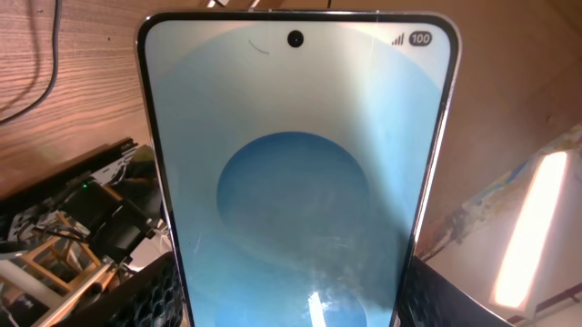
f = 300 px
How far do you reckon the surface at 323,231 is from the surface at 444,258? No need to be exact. ~285cm.
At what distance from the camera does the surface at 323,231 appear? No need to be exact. ~8cm.
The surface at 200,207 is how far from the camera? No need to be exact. ~8cm.
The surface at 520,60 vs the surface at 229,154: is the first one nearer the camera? No.
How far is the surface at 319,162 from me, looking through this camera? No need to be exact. ~8cm.
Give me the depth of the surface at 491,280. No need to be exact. ~215cm.
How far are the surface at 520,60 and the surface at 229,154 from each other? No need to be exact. ~87cm.
